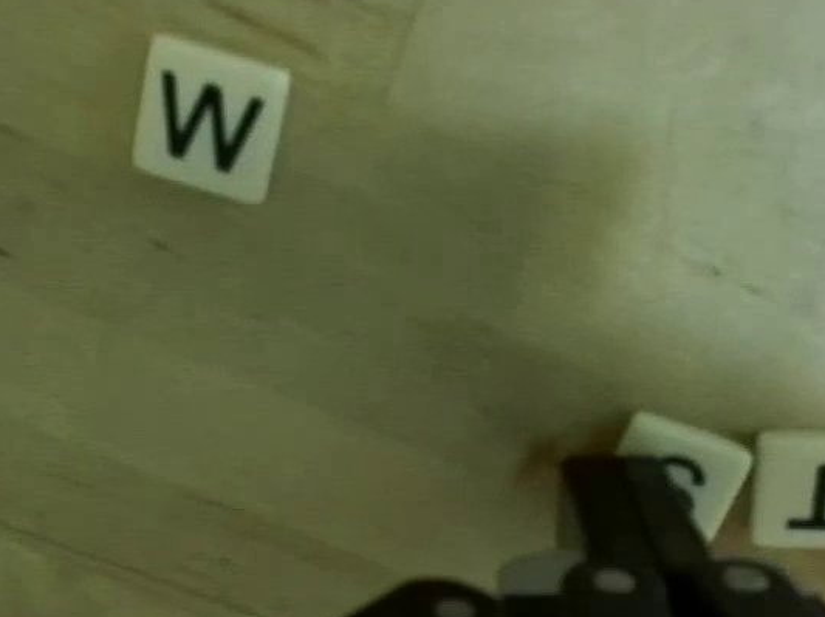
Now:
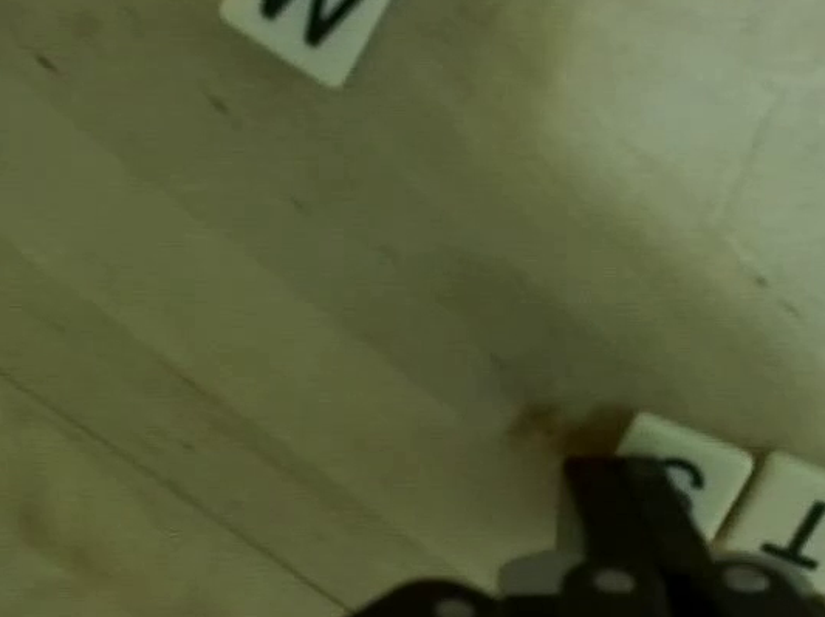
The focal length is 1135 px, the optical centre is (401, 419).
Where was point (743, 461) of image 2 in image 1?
[741, 453]
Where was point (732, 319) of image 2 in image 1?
[699, 314]
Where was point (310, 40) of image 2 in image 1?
[222, 167]
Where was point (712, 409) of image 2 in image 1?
[707, 403]
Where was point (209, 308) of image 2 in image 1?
[207, 431]
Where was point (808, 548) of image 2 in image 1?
out of view
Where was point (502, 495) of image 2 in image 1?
[530, 535]
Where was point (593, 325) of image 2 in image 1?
[567, 354]
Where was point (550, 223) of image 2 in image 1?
[496, 271]
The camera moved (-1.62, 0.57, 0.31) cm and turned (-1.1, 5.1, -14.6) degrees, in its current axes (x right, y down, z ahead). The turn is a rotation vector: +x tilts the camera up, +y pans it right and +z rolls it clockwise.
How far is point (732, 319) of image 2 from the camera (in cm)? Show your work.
Same point in image 1: (699, 314)
Lens distortion: small
Without the rotation = (699, 314) rotated by (1.1, -5.1, 14.6) degrees = (614, 359)
Shift in x = 614 - 732 = -118 px
Pixels from centre = 614 - 401 = 213 px
Depth = (focal length · move right - pixels from centre · move ahead) / shift = (1135 · (-1.62) - 213 · 0.31) / (-118) = (-1838.7 - 66.03) / (-118) = -1904.73 / (-118) = 16.1 cm
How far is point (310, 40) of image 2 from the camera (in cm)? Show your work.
Same point in image 1: (222, 167)
Lens distortion: small
Without the rotation = (222, 167) rotated by (1.1, -5.1, 14.6) degrees = (191, 89)
Shift in x = 191 - 310 = -119 px
Pixels from centre = 191 - 401 = -210 px
Depth = (focal length · move right - pixels from centre · move ahead) / shift = (1135 · (-1.62) - (-210) · 0.31) / (-119) = (-1838.7 - (-65.1)) / (-119) = -1773.6 / (-119) = 14.9 cm
